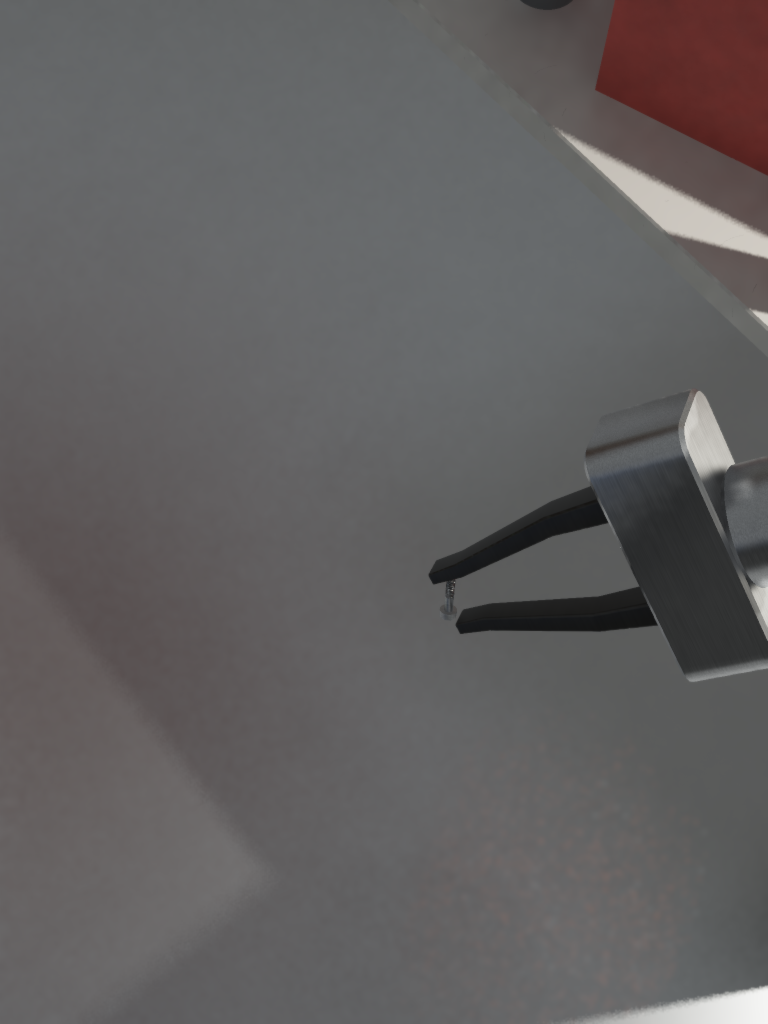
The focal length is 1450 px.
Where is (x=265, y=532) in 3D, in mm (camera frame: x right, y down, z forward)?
(-142, 25, 1731)

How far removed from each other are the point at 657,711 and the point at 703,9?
0.845 m

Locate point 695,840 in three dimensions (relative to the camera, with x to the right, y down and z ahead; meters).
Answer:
(0.342, 0.361, 1.588)

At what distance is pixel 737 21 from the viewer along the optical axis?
3.418 feet

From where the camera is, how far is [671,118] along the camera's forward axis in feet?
3.802

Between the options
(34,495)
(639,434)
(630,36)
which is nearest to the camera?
(639,434)

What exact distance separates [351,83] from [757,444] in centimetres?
75.6

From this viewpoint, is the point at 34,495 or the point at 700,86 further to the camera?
the point at 34,495

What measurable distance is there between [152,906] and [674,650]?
98.2 cm

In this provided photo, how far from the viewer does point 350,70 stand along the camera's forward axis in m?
2.026

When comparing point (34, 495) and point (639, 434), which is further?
point (34, 495)

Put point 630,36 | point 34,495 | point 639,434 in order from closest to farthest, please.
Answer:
point 639,434 → point 630,36 → point 34,495

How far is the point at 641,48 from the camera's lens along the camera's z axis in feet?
3.662

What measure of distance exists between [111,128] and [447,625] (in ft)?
2.770

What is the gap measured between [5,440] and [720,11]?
1.054 metres

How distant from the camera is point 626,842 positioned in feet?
5.204

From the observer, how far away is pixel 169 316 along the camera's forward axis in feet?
6.082

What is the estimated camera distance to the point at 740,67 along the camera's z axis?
3.527 feet

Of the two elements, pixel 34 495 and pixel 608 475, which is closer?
pixel 608 475

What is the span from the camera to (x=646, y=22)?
109.2cm

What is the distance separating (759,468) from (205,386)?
121.1 centimetres

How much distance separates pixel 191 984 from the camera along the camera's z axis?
59.68 inches

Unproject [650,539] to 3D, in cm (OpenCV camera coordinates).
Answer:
(12.7, 1.3, 69.0)
